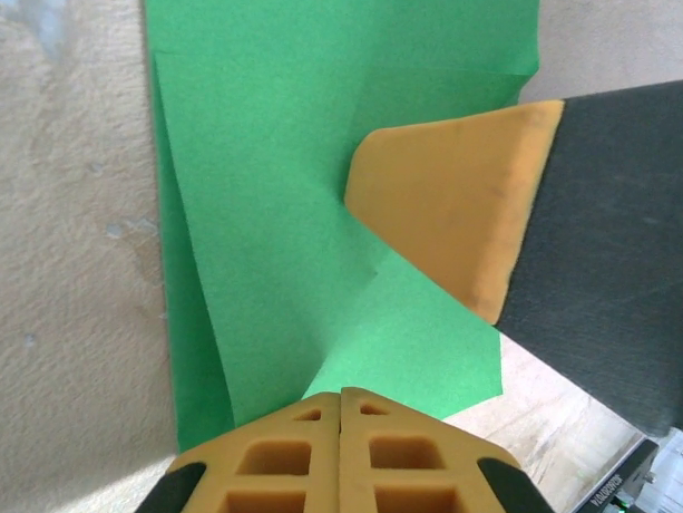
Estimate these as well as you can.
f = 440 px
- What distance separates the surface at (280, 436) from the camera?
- ~7.2 cm
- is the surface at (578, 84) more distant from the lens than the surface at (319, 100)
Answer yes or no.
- yes
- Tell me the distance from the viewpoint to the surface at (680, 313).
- ~6.4 cm
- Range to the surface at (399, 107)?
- ~9.4 cm
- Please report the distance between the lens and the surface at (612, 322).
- ~6.6 cm
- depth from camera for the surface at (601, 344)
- ~6.7 cm
